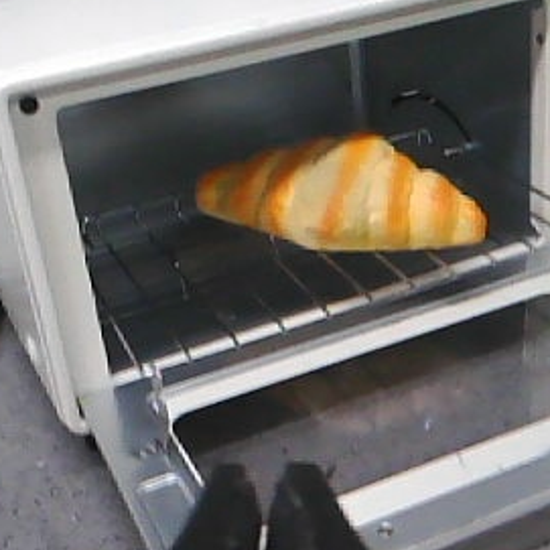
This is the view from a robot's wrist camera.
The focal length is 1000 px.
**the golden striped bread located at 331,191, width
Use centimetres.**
5.8 cm

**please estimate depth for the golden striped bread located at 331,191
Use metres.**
0.483 m

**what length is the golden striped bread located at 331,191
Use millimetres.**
141 mm

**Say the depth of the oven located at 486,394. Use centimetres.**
50.5 cm

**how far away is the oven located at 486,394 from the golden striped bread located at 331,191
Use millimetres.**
130 mm

